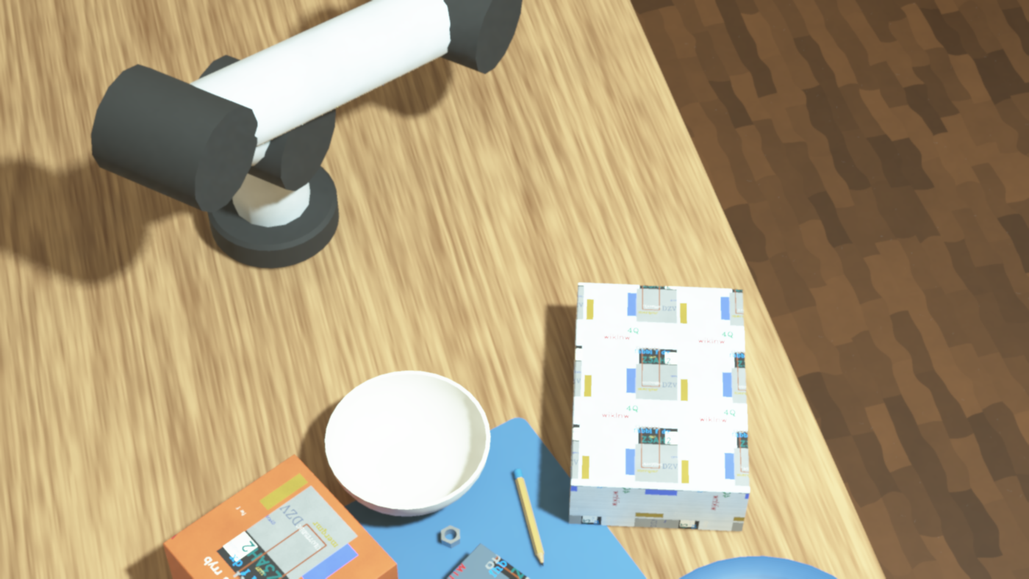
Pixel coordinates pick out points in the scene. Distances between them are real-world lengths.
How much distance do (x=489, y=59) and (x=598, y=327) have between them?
0.289 meters

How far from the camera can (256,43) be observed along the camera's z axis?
198.0cm

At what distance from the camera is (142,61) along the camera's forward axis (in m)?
1.963

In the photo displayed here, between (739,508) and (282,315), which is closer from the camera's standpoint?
(739,508)

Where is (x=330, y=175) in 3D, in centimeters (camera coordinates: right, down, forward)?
(-18.5, -11.5, 186.7)

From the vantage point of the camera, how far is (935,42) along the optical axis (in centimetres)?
303.0

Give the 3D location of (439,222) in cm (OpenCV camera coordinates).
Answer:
(-7.4, -6.6, 183.0)

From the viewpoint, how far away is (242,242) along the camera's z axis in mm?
1769

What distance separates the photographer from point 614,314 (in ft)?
5.502

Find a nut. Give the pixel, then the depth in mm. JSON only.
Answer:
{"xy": [450, 531], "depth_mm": 1608}

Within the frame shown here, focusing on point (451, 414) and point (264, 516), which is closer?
point (264, 516)

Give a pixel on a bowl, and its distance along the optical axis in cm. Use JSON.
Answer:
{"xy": [407, 442], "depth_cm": 166.4}

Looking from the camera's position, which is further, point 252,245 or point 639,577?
point 252,245

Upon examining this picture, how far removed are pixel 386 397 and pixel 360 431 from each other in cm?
3.9

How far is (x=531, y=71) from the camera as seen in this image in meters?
1.957

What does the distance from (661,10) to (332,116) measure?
143.7 centimetres

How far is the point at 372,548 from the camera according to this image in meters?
1.520

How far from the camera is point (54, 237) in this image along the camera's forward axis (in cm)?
181.5

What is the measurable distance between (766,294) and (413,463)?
1.162 meters
